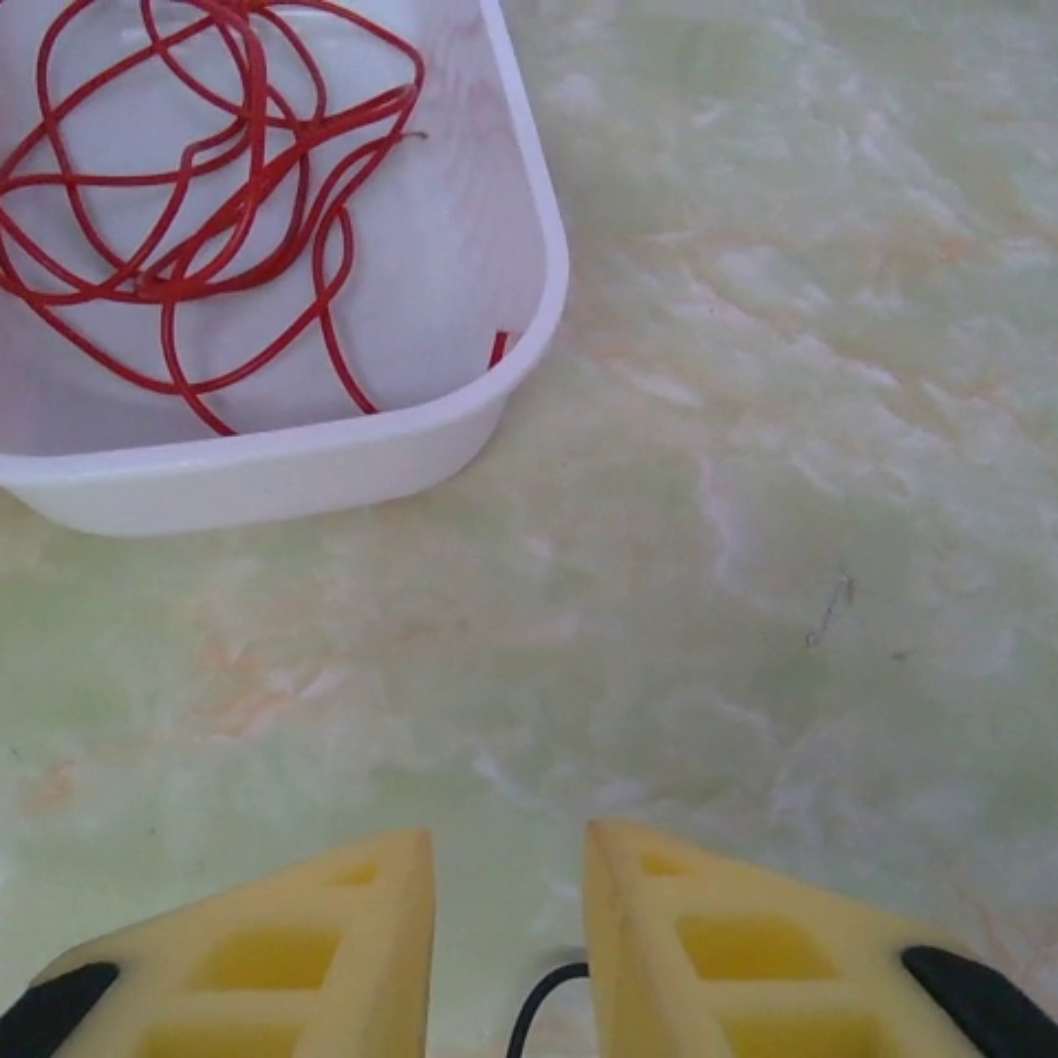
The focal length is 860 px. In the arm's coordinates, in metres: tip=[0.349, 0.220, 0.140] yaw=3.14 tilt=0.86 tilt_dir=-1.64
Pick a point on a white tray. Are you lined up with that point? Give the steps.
White tray: at (532, 243)
Going straight down, the gripper lands at: (470, 896)
Gap right in the image ≈ 0.014 m
Gap up in the image ≈ 0.149 m
Image right, in the arm's axes = (cos(yaw), sin(yaw)) = (cos(3.14), sin(3.14)) = (-1.000, 0.002)
Image up, in the arm's axes = (-sin(yaw), cos(yaw)) = (-0.002, -1.000)
Move = gap right × image right + gap up × image up = 0.014 × (-1.000, 0.002) + 0.149 × (-0.002, -1.000) = (-0.014, -0.149) m
Target = tip + move = (0.349, 0.220) + (-0.014, -0.149) = (0.335, 0.071) m
Distance to move = √((-0.014)² + (-0.149)²) = 0.150 m
Lined up (within 0.02 m)? 0.150 ≥ 0.02, so no
